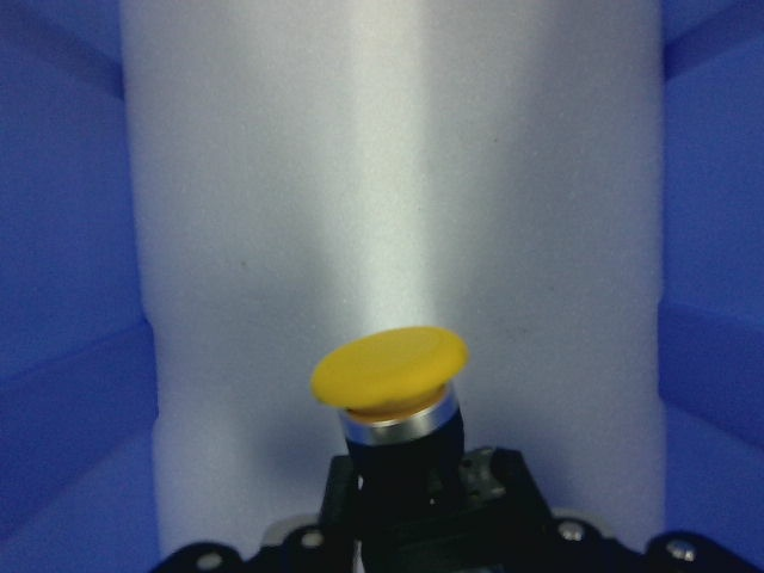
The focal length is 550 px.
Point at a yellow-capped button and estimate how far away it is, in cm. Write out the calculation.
Location: (386, 373)
Opposite edges: (315, 393), (467, 351)
Apparent size = sqrt((467 - 315)^2 + (393 - 351)^2) = 158 px
True size: about 4.2 cm
Distance from the camera = focal length * true size / apparent size = 550 * 4.2 / 158 = 14.6 cm
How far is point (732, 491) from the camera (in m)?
0.156
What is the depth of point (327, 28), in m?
0.178
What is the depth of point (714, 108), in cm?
15.5
